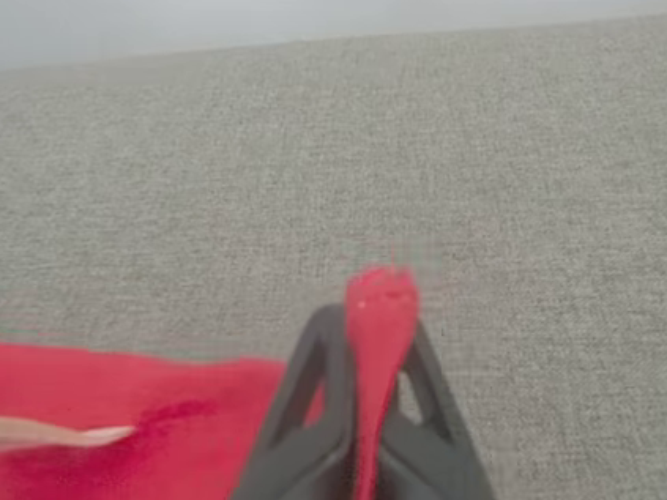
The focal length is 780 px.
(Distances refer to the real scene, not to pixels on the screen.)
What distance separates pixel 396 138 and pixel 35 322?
0.116 m

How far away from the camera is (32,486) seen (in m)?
0.146

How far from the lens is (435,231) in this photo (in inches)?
7.88

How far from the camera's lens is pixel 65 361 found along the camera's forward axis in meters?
0.171

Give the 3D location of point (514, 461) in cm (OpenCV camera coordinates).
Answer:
(3.5, 4.1, 14.5)

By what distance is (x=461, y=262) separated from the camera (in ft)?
0.621

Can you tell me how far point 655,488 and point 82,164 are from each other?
0.191 m

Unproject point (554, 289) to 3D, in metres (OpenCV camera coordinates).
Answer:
(0.052, 0.009, 0.178)

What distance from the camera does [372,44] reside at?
0.976ft

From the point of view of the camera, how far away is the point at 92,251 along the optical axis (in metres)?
0.211

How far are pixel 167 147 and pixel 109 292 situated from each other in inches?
2.77

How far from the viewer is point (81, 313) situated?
19.2 cm

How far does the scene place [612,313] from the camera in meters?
0.170

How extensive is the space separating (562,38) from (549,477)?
194 mm

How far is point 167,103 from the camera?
278 mm

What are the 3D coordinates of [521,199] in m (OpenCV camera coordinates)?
(0.051, -0.014, 0.207)
